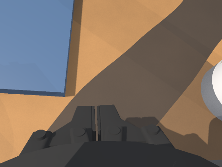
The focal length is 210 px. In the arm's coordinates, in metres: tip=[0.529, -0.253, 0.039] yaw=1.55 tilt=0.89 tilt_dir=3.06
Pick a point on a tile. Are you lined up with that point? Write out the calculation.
Tile: pixel (11, 46)
Spot straight below the gripper: (92, 128)
Gap right in the image ≈ -0.055 m
Gap up in the image ≈ 0.058 m
Image right, in the arm's axes = (cos(yaw), sin(yaw)) = (cos(1.55), sin(1.55)) = (0.021, 1.000)
Image up, in the arm's axes = (-sin(yaw), cos(yaw)) = (-1.000, 0.021)
Move = gap right · image right + gap up · image up = -0.055 · (0.021, 1.000) + 0.058 · (-1.000, 0.021) = (-0.059, -0.054) m
Target = tip + move = (0.529, -0.253) + (-0.059, -0.054) = (0.470, -0.307) m
Distance to move = √((-0.059)² + (-0.054)²) = 0.080 m
Lined up (within 0.02 m)? 0.080 ≥ 0.02, so no
